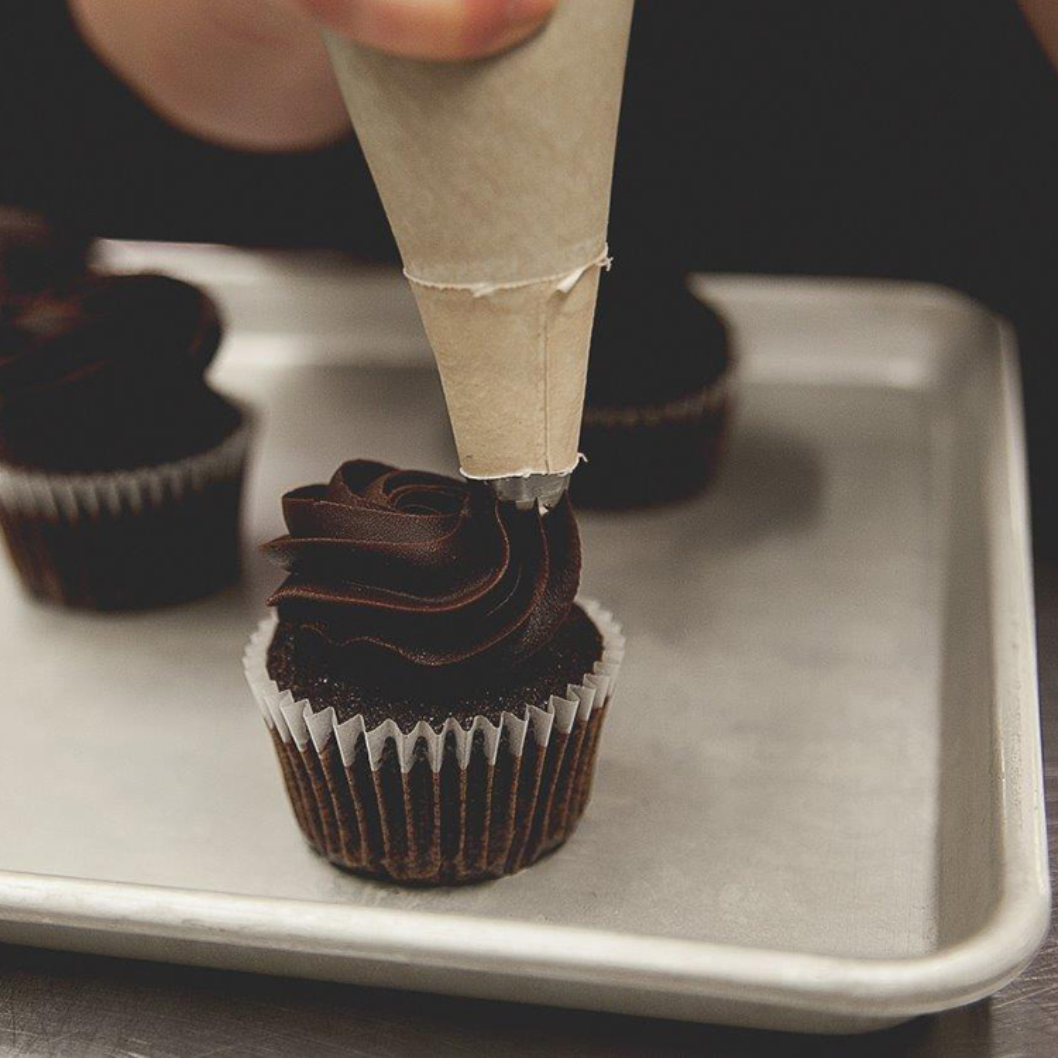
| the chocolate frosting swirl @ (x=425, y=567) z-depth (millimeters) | 441 |
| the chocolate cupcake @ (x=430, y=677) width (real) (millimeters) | 69 |
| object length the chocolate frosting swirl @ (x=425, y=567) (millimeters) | 57 |
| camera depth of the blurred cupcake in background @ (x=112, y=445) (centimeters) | 56.0 |
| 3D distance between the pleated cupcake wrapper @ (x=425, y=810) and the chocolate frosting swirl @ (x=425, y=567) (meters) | 0.049 |
